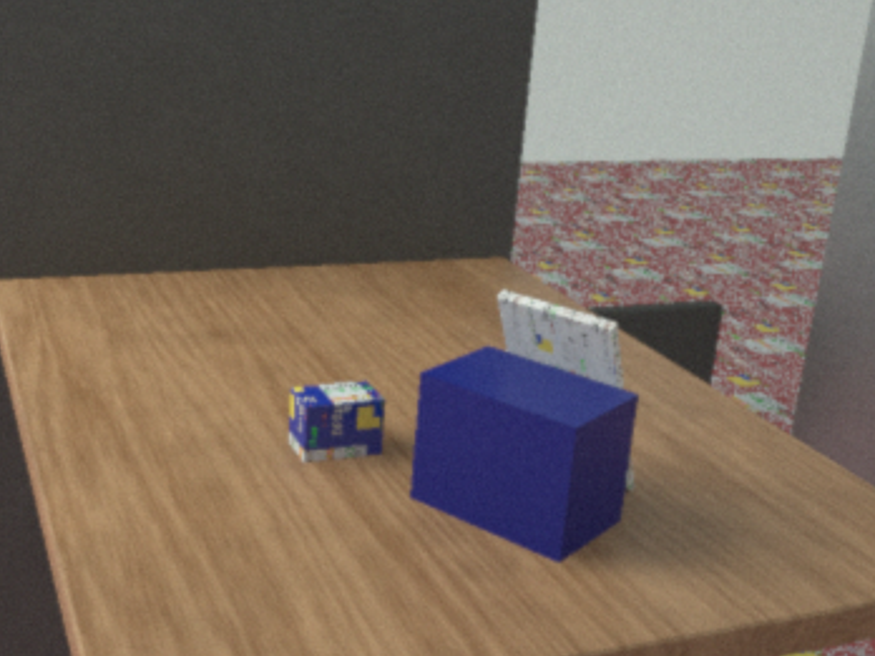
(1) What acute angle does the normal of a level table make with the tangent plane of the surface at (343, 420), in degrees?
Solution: 0°
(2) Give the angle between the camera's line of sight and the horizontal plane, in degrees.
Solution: 19°
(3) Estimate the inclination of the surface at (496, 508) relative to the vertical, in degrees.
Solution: 0°
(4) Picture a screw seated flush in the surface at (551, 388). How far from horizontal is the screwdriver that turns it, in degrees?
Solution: 90°
